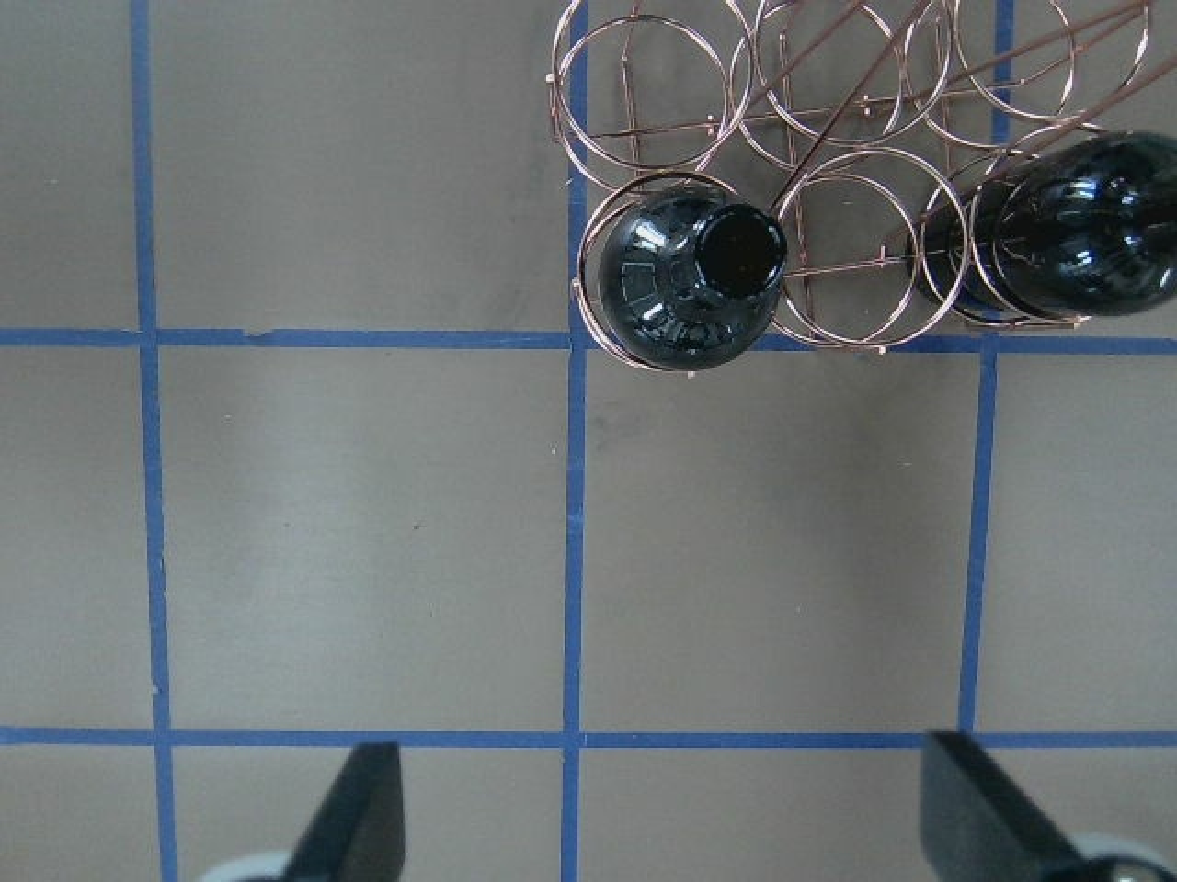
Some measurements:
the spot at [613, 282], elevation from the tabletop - 16 centimetres
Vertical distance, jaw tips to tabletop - 34 centimetres
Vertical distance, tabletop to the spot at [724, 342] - 16 centimetres
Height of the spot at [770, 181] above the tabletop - 0 centimetres
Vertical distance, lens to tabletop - 49 centimetres
